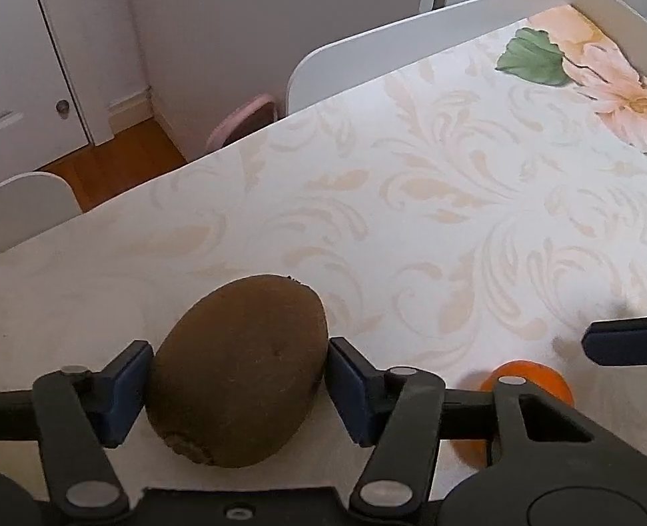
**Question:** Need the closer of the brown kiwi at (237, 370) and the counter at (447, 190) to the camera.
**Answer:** The brown kiwi.

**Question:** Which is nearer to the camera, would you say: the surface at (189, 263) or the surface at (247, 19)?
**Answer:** The surface at (189, 263).

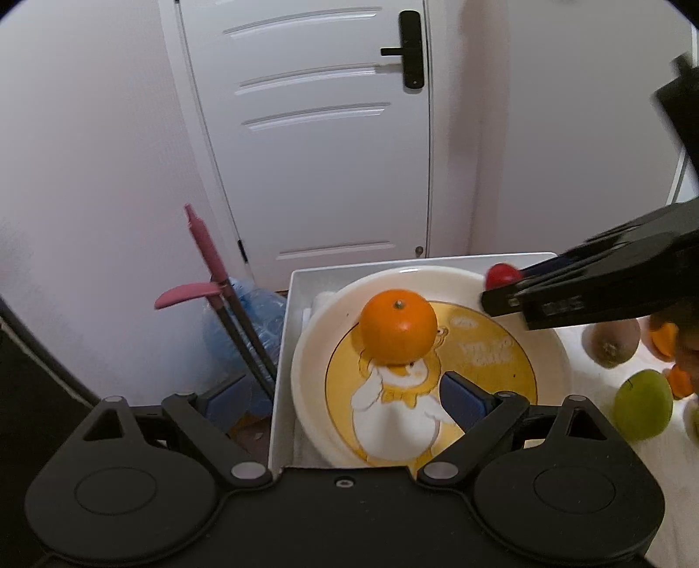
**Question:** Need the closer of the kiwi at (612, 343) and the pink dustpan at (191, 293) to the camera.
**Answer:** The kiwi.

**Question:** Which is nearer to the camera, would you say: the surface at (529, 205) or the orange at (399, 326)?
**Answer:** The orange at (399, 326).

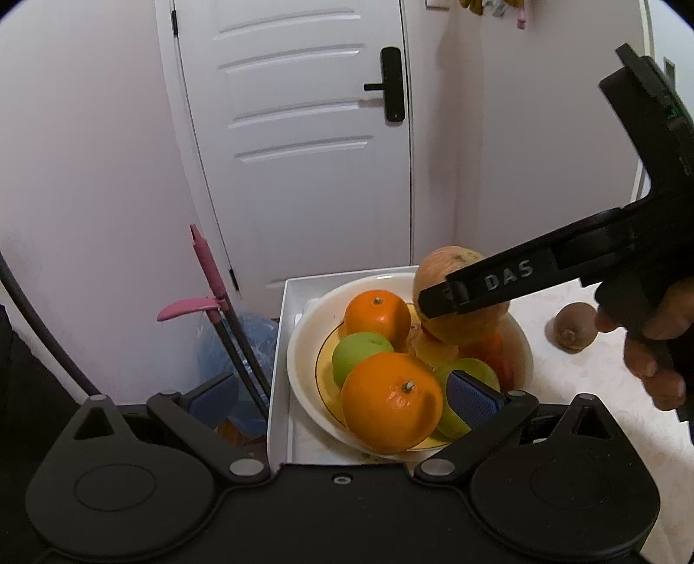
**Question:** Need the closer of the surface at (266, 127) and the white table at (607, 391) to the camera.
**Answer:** The white table at (607, 391).

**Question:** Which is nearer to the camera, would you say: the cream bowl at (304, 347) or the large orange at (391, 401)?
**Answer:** The large orange.

